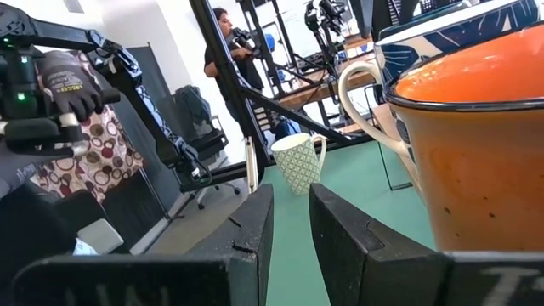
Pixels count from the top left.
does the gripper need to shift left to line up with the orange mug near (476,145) no
